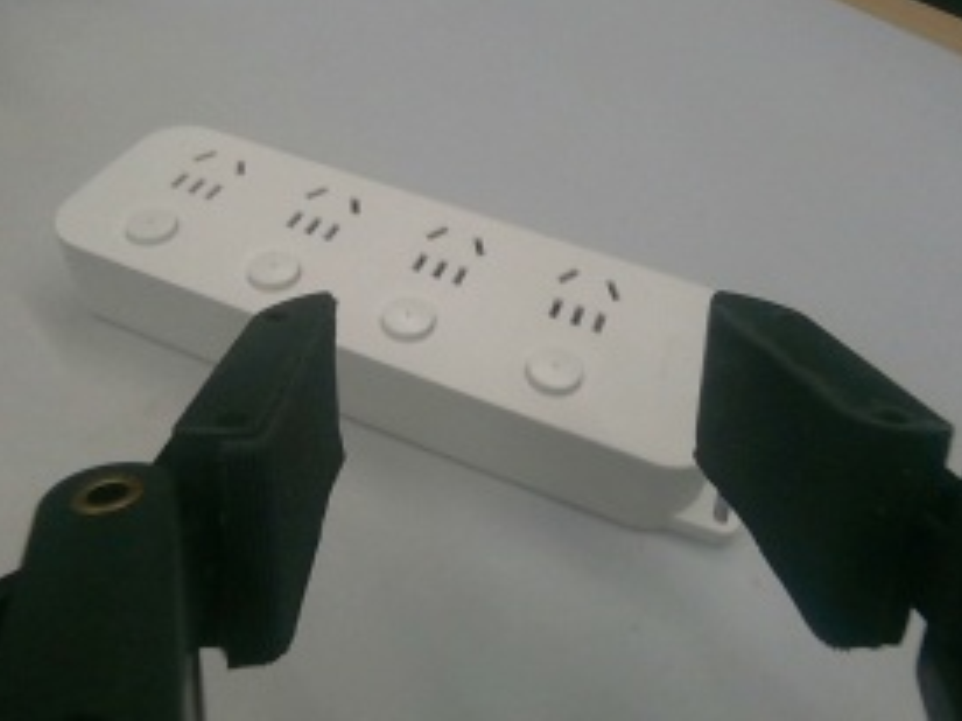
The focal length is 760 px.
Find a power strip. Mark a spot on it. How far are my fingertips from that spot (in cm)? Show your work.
Where the fingertips would meet: pixel (496, 345), depth ≈ 11.2 cm
Power strip: pixel (522, 344), depth ≈ 20.4 cm
Ahead = object depth - fingertip depth = 20.4 - 11.2 = 9.2 cm
Right of the fingertips ≈ 1.4 cm
Down from the fingertips ≈ 0.5 cm
Total distance = sqrt(ahead^2 + right^2 + down^2) = sqrt(9.2^2 + 1.4^2 + 0.5^2) = 9.3 cm
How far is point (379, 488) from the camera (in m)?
0.207
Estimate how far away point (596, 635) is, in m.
0.184
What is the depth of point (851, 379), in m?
0.078
